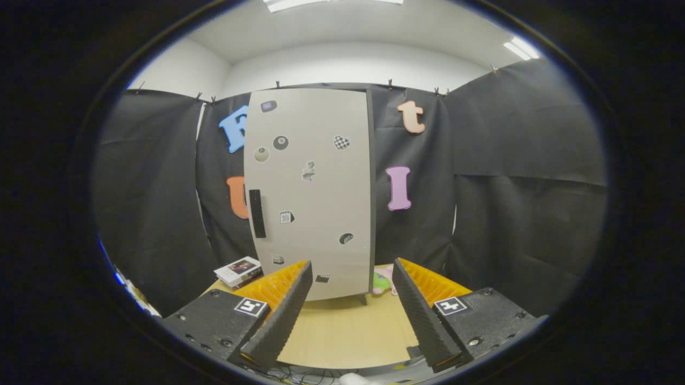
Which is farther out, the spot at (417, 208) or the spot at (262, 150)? The spot at (417, 208).
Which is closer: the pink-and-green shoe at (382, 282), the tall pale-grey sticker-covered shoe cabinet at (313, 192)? The tall pale-grey sticker-covered shoe cabinet.
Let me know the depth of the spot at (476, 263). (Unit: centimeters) 86.5 centimetres.
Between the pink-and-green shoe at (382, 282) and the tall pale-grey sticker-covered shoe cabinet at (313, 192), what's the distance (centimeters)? 59.1 centimetres.
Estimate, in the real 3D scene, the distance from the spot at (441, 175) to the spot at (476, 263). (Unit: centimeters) 77.8 centimetres.
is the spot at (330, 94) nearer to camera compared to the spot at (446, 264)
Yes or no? Yes.
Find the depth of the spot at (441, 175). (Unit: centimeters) 113.7 centimetres.
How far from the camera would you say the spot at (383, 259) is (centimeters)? 120.4 centimetres.
